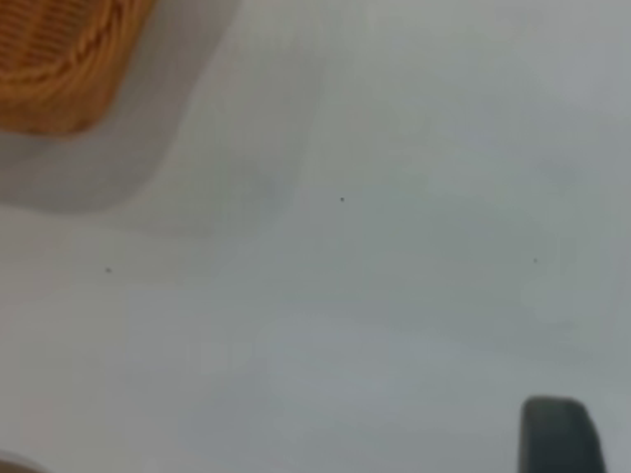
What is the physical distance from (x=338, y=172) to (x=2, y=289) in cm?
15.9

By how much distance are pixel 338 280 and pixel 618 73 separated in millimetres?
185

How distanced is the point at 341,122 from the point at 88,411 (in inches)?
7.03

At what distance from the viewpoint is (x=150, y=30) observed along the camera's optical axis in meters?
0.51

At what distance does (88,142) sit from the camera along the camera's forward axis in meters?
0.48

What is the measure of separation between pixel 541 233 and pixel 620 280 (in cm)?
4.2

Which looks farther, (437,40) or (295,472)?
(437,40)

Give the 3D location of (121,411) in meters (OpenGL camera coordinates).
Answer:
(-0.081, -0.073, -0.429)

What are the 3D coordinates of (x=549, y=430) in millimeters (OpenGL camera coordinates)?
(27, -22, -113)

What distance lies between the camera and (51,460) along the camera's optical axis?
42.1 cm

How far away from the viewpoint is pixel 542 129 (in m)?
0.49

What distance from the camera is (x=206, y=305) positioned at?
44.9 centimetres

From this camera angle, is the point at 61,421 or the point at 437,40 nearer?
the point at 61,421

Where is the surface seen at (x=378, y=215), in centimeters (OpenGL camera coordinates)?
(2.9, 1.0, -46.9)

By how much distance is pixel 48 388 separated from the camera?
0.43m

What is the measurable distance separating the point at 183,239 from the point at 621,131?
221 millimetres

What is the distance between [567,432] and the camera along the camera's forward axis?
0.11m

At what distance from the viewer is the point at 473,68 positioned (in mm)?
505

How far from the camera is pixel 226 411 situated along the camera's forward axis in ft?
1.41

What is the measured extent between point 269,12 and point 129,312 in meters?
0.17

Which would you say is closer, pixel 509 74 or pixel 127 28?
pixel 127 28
